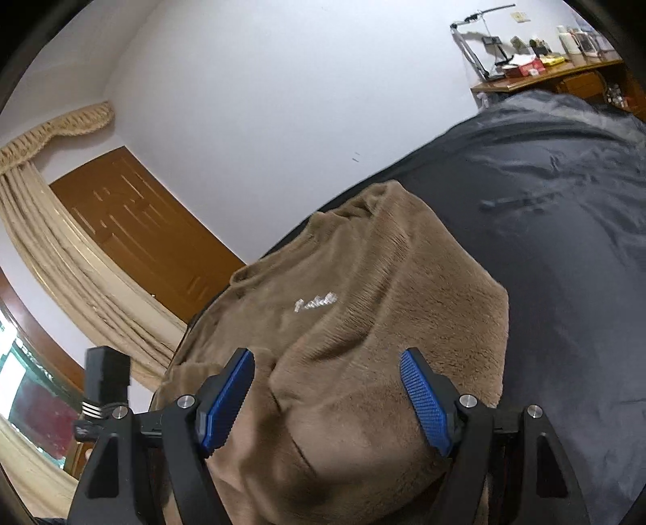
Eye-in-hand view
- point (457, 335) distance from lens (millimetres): 135
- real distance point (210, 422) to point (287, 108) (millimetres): 1577
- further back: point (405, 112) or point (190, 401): point (405, 112)
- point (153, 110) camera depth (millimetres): 1150
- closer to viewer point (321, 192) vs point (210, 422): point (210, 422)
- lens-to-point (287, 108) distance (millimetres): 1214
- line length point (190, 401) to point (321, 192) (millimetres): 1593
